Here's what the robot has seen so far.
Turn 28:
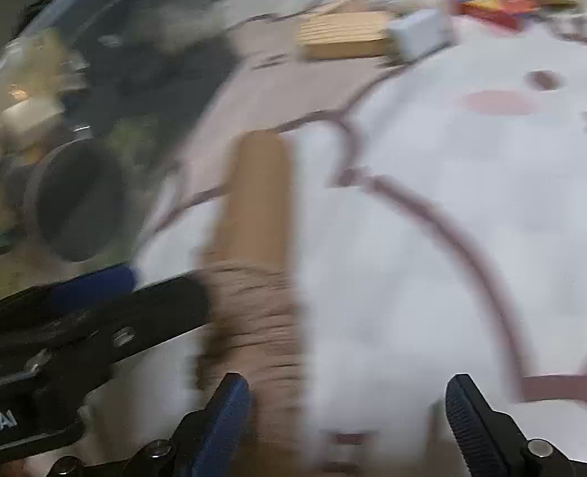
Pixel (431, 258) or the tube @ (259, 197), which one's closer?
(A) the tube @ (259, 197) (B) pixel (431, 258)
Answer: (B)
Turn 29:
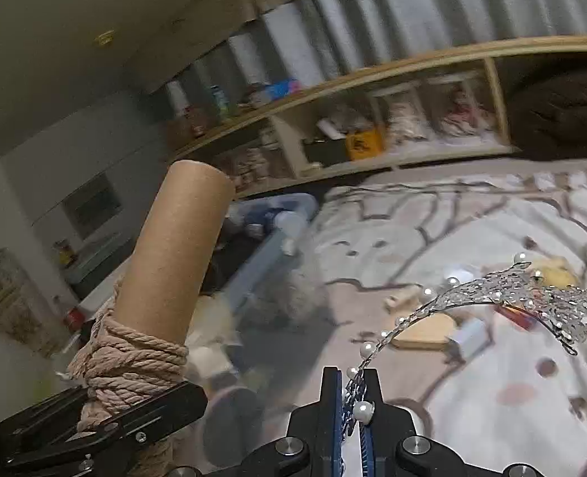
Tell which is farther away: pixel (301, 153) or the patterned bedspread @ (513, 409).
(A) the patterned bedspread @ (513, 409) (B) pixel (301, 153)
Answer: (B)
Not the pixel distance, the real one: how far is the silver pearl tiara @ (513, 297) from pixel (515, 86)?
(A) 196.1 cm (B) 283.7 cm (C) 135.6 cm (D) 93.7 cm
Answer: (D)
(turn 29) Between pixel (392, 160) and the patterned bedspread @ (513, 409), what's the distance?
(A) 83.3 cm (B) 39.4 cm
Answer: (A)
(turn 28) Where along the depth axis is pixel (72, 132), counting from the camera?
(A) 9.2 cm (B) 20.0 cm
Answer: (B)
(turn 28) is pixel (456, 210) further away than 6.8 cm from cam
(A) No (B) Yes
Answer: (B)
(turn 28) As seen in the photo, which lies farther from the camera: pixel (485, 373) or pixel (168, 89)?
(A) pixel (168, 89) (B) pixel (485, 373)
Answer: (A)
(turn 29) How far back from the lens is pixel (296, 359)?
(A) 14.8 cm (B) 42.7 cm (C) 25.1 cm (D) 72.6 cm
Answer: (B)
